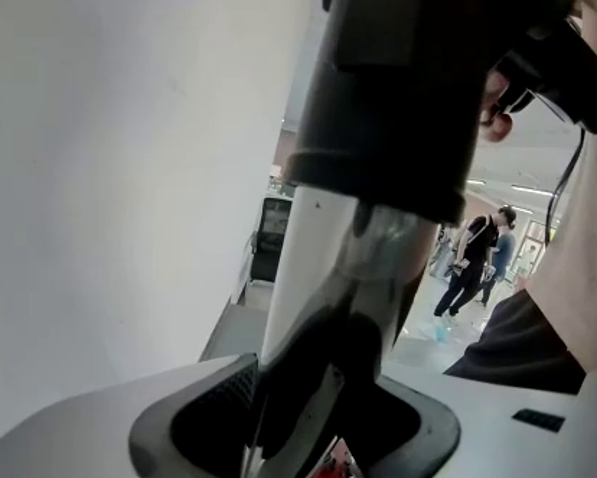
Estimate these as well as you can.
Q: Camera-to-spot at <189, 302> range in centimetres? Use a full sentence.
A: The spot at <189, 302> appears at a camera distance of 66.0 cm.
Q: Now determine: the spot at <290, 65> or the spot at <248, 194>, which is farther from the camera? Use a full sentence.
A: Of the spot at <290, 65> and the spot at <248, 194>, the one with the larger depth is the spot at <290, 65>.
Q: How far away does the spot at <176, 301> sit from the point where this was shot in centimetres? Use a full sentence.
A: The spot at <176, 301> lies at roughly 55.5 cm from the camera.
Q: Estimate, in the real 3D scene, the distance from the spot at <183, 340> to the spot at <290, 65>. Measure in centimetres. Use a full sentence.
A: In the real scene, the spot at <183, 340> and the spot at <290, 65> are separated by 201.3 cm, point to point.
Q: Of the two, the spot at <183, 340> and the spot at <183, 77>, which is closest to the camera? Use a full sentence.
A: Of the spot at <183, 340> and the spot at <183, 77>, the camera is closer to the spot at <183, 77>.
Q: How far from the spot at <183, 77> is the spot at <248, 194> in centimetres? Use a full sentence.
A: Between the spot at <248, 194> and the spot at <183, 77>, the distance is 92.8 cm.
Q: Tell me the distance from the viewpoint to the spot at <283, 72>. Measure in centimetres. Use a full sentence.
A: The distance from the camera to the spot at <283, 72> is 129.8 cm.
